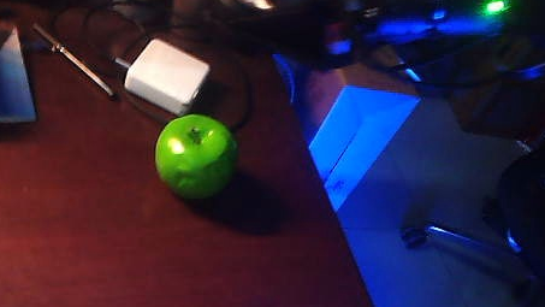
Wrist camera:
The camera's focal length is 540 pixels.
Operator: Would the white charger have to move leftward in the picture to reach its centre?
Robot: no
Operator: Measured horizontally, which side edge of the photo is a longer distance from the white charger: right or left?
Robot: right
Operator: If the picture were flipped upside down, would the apple be below the white charger?
Robot: no
